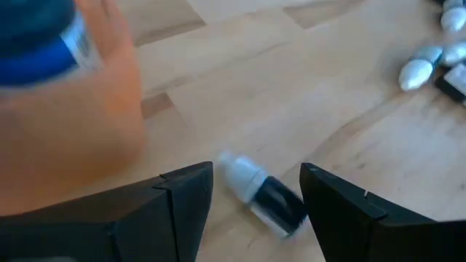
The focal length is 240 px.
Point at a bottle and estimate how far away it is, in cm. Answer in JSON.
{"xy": [275, 204], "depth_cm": 10.5}
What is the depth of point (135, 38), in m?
0.166
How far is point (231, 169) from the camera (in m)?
0.117
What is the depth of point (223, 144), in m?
0.133
